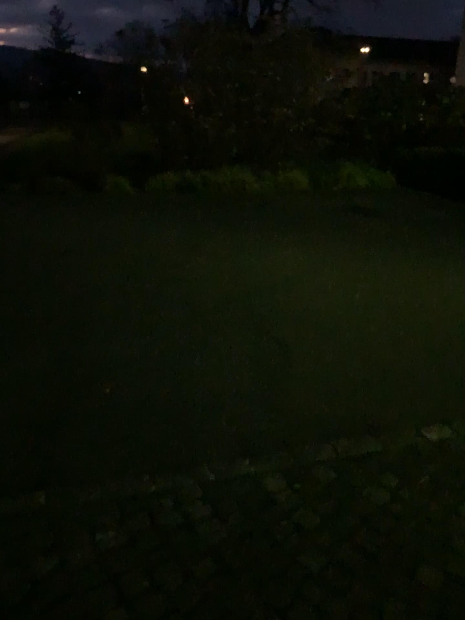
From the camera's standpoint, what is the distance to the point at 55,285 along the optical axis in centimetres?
406

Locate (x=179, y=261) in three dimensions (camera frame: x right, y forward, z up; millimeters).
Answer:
(-474, 4711, 378)

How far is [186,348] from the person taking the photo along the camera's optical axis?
10.2 ft

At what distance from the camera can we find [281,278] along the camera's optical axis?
4.29m

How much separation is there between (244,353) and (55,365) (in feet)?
3.50

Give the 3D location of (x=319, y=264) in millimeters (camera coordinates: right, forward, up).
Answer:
(793, 4672, 353)

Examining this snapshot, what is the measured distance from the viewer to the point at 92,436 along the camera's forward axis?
230 centimetres

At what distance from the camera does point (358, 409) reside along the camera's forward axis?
2.54 m

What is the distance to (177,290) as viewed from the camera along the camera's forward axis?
4000 millimetres

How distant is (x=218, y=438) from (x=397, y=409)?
0.90 meters

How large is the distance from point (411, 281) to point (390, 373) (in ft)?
5.56

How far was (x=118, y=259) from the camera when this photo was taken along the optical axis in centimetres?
475

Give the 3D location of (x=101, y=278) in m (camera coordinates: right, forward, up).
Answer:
(-1.06, 4.24, 0.20)

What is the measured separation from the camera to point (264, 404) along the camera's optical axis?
8.44 feet

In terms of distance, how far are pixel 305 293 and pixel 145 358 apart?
59.8 inches

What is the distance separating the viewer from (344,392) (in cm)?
269
